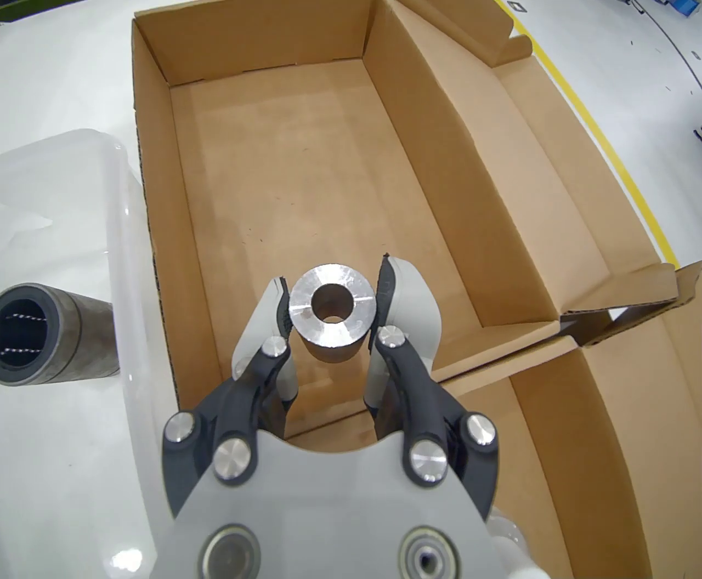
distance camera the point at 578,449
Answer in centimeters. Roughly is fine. Around 15 cm.
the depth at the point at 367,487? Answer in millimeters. Around 52 mm.
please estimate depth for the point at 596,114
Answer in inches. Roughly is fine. Around 46 in.
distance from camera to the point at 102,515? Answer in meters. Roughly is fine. Around 0.15 m.
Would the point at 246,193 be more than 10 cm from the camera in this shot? Yes.
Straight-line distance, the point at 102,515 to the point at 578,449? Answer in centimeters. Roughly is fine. Around 32 cm.
